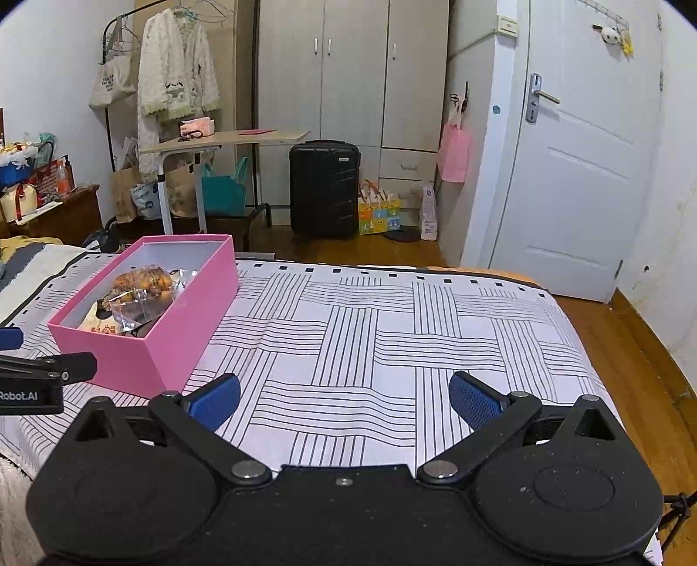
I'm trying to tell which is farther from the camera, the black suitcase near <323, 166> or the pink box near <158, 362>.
the black suitcase
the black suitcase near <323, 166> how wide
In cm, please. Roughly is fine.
37 centimeters
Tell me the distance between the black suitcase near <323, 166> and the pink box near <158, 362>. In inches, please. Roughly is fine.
58 inches
